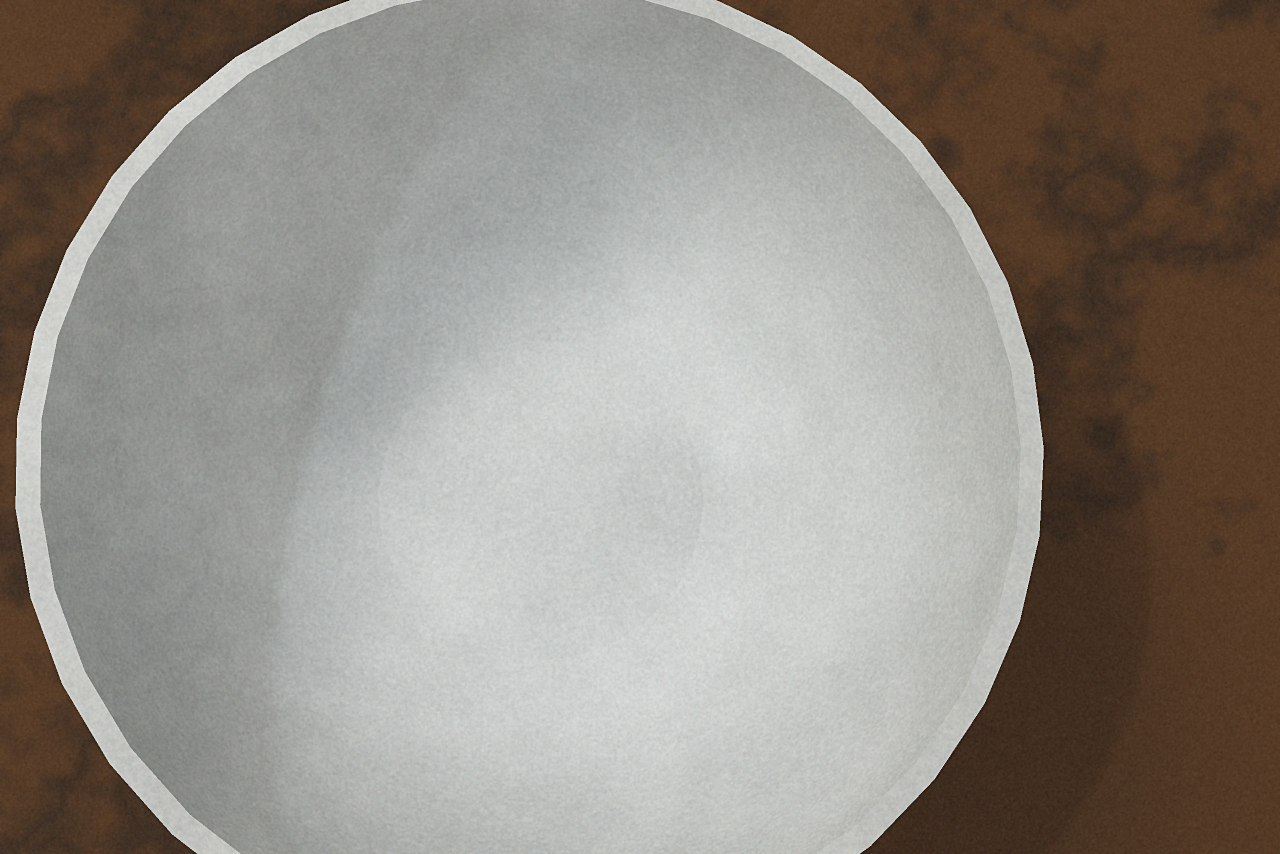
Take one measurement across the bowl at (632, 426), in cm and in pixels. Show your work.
Actual size ≈ 13.0 cm
Edges: (17, 426), (1040, 426)
Size in the image = 1040 − 17 = 1023 px
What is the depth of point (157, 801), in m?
0.184
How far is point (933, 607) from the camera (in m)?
0.212
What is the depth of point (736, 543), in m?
0.241
